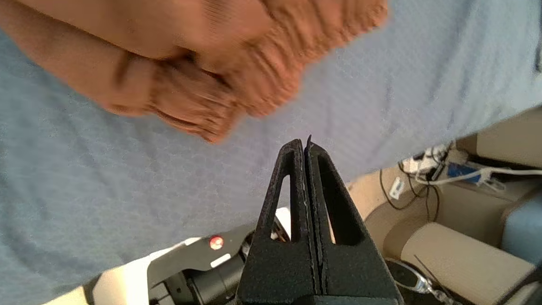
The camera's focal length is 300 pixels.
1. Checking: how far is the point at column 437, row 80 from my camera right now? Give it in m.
0.284
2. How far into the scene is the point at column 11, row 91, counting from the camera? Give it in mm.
132
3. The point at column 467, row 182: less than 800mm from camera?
nope
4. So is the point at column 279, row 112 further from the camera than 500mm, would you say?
nope
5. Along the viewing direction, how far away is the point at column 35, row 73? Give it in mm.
135
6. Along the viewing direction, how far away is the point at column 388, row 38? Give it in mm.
234
